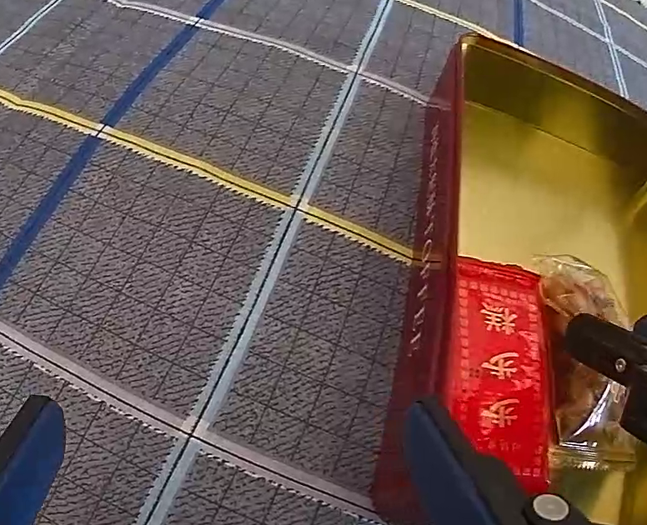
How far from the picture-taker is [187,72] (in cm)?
26.2

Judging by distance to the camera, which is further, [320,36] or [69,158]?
[320,36]

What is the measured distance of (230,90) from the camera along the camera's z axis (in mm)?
260

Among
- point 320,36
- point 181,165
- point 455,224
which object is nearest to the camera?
point 455,224

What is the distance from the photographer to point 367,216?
0.237 meters

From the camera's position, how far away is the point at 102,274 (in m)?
0.196

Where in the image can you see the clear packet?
(580, 284)

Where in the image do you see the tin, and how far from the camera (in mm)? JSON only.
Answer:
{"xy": [572, 117], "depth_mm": 281}

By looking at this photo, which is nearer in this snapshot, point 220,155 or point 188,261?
point 188,261

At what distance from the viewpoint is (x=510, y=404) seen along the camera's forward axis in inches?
7.43

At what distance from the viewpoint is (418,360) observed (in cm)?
17.7

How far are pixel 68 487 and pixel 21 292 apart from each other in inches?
3.27

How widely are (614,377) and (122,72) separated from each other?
0.279m

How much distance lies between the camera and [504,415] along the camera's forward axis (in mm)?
186

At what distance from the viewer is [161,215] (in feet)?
0.704

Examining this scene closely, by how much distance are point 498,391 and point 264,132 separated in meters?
0.163

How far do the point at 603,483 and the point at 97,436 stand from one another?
217mm

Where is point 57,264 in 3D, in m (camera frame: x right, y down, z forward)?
(-0.110, 0.001, 0.193)

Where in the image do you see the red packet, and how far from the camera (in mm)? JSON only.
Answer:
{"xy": [501, 367], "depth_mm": 195}

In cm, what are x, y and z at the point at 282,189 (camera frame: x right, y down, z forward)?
(-1.9, -3.4, 23.5)
